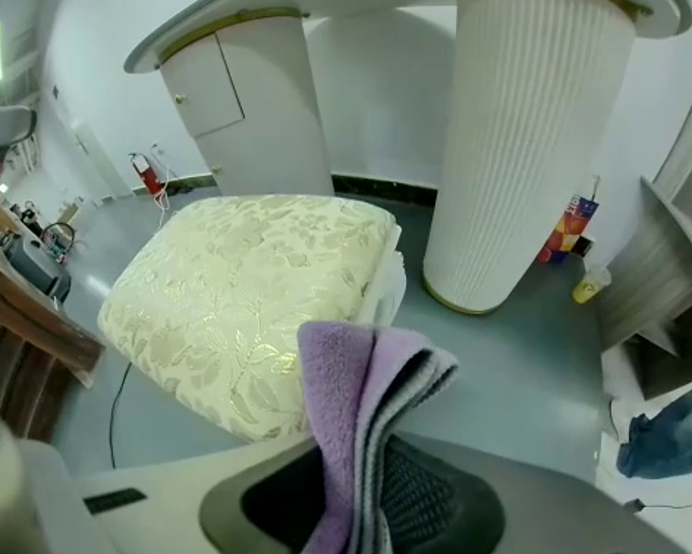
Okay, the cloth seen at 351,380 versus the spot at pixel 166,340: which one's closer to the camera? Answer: The cloth seen at 351,380.
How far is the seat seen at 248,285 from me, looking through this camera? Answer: 16.8 centimeters.
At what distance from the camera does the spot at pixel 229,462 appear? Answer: 5.5 centimeters.
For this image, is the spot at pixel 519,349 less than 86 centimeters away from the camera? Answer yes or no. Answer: Yes.
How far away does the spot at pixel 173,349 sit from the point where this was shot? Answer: 14.1 centimeters.
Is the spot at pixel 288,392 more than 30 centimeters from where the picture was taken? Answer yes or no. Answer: No.
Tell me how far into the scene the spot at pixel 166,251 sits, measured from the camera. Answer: 22.9 centimeters.
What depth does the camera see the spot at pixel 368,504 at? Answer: 6.2 centimeters.
